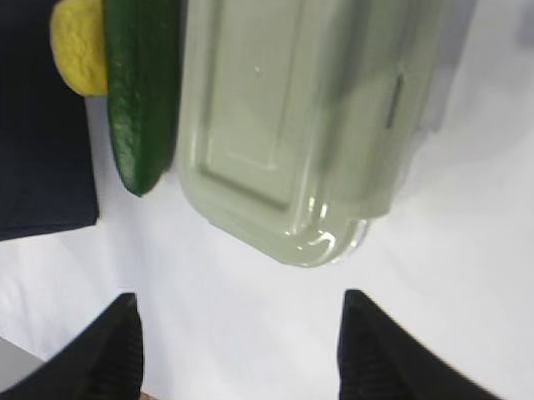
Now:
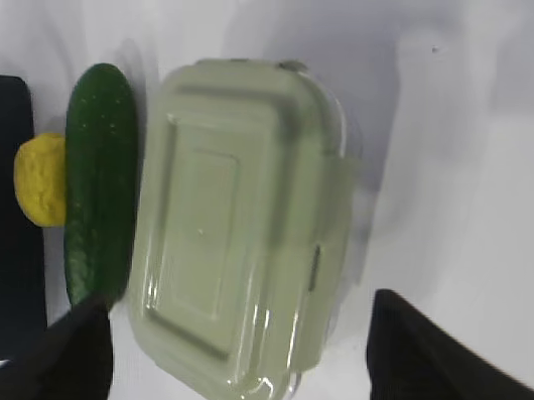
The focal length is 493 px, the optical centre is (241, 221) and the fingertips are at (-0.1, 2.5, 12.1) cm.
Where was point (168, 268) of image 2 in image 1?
[220, 118]
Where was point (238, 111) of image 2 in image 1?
out of view
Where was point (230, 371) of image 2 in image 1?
[288, 222]
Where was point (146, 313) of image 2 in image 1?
[197, 169]
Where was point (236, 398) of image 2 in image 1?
[292, 249]
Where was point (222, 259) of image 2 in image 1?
[281, 103]
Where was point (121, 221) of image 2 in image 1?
[165, 81]
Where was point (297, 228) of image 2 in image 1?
[377, 42]
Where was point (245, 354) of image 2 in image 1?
[306, 205]
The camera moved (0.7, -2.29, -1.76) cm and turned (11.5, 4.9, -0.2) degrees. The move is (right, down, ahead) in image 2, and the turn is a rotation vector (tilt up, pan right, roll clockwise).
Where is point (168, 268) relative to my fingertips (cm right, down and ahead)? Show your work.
Match in image 1: (220, 118)
Lens distortion: small
With the camera's turn undone = (220, 118) rotated by (-11.5, -4.9, 0.2) degrees = (178, 218)
Parallax in y = 218 - 268 = -50 px
Pixels from centre = 218 - 221 = -3 px
Depth = (focal length * move down - pixels from centre * move ahead) / parallax = (493 * (-2.29) - (-3) * (-1.76)) / (-50) = (-1128.97 - 5.28) / (-50) = -1134.25 / (-50) = 22.7 cm
Right of the camera = (x - centre x) * depth / focal length = (168 - 241) * 22.7 / 493 = -3.4 cm
Down from the camera = (y - centre y) * depth / focal length = (268 - 221) * 22.7 / 493 = 2.2 cm
From the fingertips = (right, down, depth) - fingertips = (-3.4, 2.2, 22.7) - (-0.1, 2.5, 12.1) = (-3.3, -0.3, 10.6) cm
Would the fingertips close on that exact spot? no
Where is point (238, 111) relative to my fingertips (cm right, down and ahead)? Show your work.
Match in image 1: out of view, so can't triangulate
Depth by eye ≈ 19.4 cm
Right of the camera = (x - centre x) * depth / focal length = (238 - 241) * 19.4 / 493 = -0.1 cm
Down from the camera = (y - centre y) * depth / focal length = (111 - 221) * 19.4 / 493 = -4.3 cm
From the fingertips = (right, down, depth) - fingertips = (-0.1, -4.3, 19.4) - (-0.1, 2.5, 12.1) = (0.0, -6.8, 7.3) cm
Would the fingertips close on that exact spot? no
